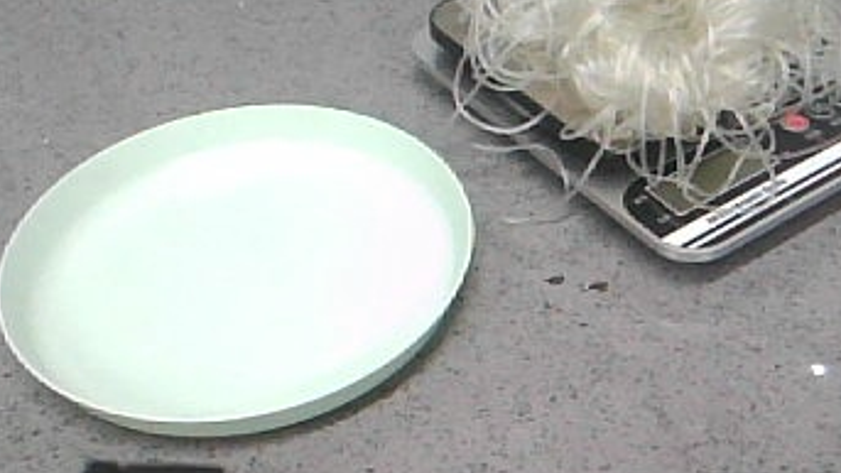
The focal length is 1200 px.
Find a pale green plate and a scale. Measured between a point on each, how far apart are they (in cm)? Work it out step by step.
Pale green plate: at (229, 275), depth ~ 47.7 cm
Scale: at (832, 140), depth ~ 49.6 cm
Gap in the image plane ~ 25.1 cm
Depth gap = 49.6 - 47.7 = 1.9 cm
Distance = sqrt(gap in the image plane**2 + depth gap**2) = sqrt(25.1**2 + 1.9**2) = 25.2 cm
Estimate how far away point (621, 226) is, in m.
0.493
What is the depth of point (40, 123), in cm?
57.3
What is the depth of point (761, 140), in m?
0.497
